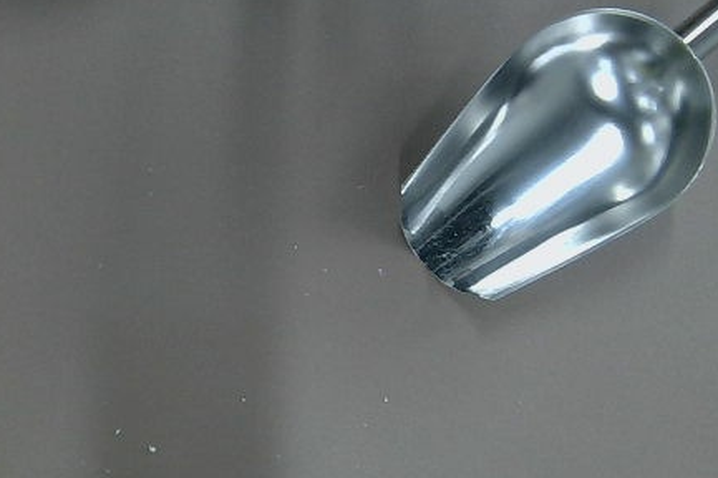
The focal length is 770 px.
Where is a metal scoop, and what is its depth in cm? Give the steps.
Location: (557, 156)
Endpoints: (598, 8), (692, 182)
Size in the image = sqrt((692 - 598)^2 + (182 - 8)^2) = 198 px
Actual size ≈ 8.9 cm
Depth = focal length * actual size / size in the image = 770 * 8.9 / 198 = 34.6 cm
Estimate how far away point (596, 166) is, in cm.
36.1
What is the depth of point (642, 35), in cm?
34.7
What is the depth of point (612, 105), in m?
0.36
